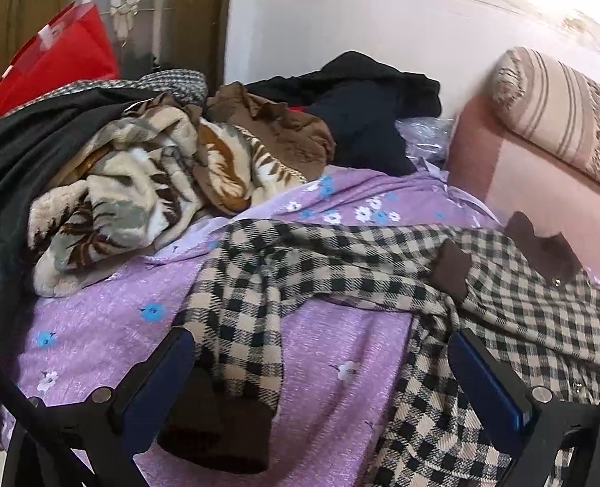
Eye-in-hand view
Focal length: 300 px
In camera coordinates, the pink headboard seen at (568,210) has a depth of 41.6 centimetres.
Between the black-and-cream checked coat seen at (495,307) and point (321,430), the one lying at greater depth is the black-and-cream checked coat seen at (495,307).
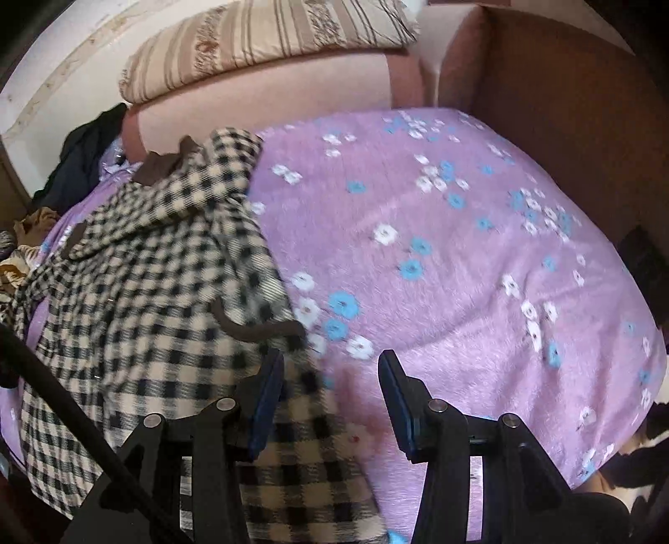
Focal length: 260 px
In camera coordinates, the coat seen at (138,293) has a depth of 21.7 centimetres.
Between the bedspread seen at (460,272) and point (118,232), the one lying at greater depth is point (118,232).
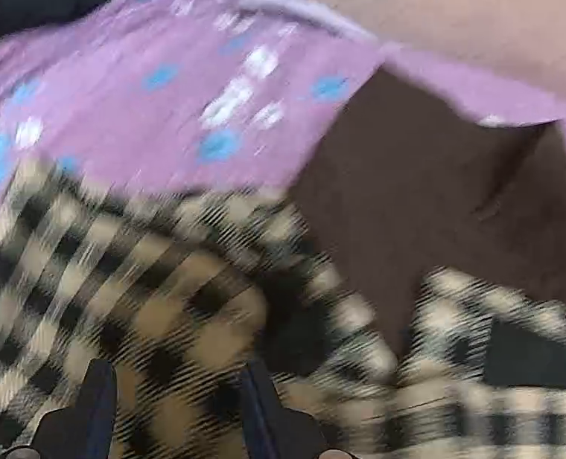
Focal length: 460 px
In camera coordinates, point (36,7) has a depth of 31.1 centimetres.
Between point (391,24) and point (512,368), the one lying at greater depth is point (391,24).
